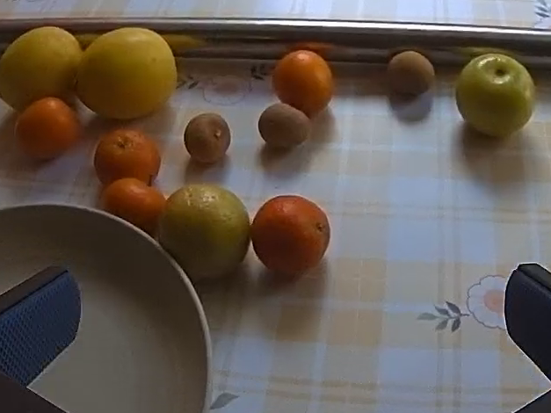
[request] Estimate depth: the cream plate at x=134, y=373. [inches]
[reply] Roughly 11.3 in
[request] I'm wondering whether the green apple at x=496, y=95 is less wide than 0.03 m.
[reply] No
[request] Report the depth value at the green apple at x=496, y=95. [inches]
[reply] Roughly 14.0 in
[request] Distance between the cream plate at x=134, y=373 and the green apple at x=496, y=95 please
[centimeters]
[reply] Roughly 24.0 cm
